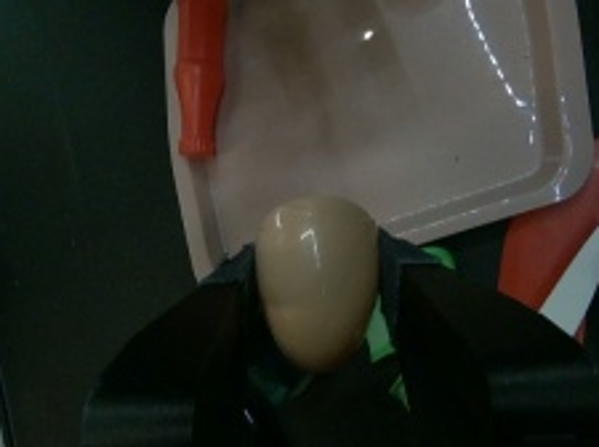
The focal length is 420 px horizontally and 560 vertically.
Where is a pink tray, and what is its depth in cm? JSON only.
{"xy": [488, 110], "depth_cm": 20.9}
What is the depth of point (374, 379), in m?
0.219
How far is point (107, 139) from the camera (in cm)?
27.9
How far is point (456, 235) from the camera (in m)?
0.213
